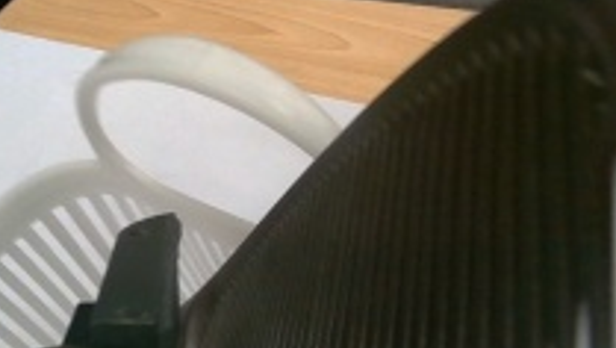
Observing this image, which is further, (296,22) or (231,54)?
(296,22)

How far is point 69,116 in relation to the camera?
0.350 metres

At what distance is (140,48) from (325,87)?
0.744 ft

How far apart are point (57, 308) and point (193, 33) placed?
24.9 centimetres

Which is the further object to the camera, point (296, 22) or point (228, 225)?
point (296, 22)

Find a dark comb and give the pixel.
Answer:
(458, 240)

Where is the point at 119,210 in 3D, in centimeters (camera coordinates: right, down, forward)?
(-5.8, 1.1, 18.9)

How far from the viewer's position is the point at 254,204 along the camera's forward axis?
0.916 feet

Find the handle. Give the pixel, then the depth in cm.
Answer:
(193,84), 12.0 cm

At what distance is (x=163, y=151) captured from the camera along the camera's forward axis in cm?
31.2

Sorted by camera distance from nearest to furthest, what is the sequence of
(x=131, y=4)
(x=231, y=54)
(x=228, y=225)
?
(x=231, y=54)
(x=228, y=225)
(x=131, y=4)

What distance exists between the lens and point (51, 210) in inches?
7.29

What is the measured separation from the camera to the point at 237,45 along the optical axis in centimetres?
39.0

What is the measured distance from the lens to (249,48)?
0.385 metres

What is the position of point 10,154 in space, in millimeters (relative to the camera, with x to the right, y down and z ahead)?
(-166, -12, 338)

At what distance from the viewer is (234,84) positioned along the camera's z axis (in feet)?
0.386

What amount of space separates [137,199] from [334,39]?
0.720 feet

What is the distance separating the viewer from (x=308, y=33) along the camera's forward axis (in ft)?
1.250
